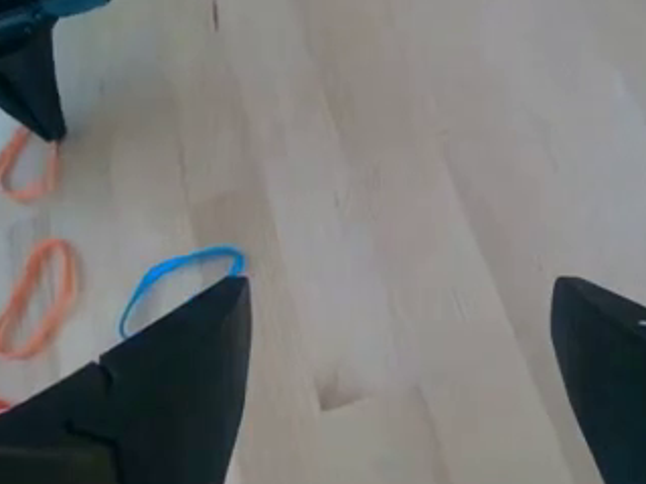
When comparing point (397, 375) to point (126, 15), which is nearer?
point (397, 375)

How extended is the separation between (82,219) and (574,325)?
35.3cm

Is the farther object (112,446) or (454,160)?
(454,160)

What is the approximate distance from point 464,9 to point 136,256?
0.227 m

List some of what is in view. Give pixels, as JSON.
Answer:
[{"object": "blue band", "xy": [183, 284]}]

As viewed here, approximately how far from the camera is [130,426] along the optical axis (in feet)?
0.207

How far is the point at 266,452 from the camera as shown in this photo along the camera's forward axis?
313 millimetres

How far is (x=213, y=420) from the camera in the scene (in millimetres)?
88

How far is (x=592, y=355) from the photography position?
9.2cm

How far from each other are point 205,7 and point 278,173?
138mm

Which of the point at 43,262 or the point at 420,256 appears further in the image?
the point at 43,262

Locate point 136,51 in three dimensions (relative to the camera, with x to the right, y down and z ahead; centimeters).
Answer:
(-12.2, -12.5, 42.6)

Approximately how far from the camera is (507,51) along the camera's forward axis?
1.072ft

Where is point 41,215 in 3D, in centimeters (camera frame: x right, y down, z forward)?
(-17.4, -1.7, 41.3)

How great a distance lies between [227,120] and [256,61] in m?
0.040

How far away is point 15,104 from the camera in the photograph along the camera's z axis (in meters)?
0.396

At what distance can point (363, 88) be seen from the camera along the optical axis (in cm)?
35.3

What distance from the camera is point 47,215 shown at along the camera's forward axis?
1.348 feet
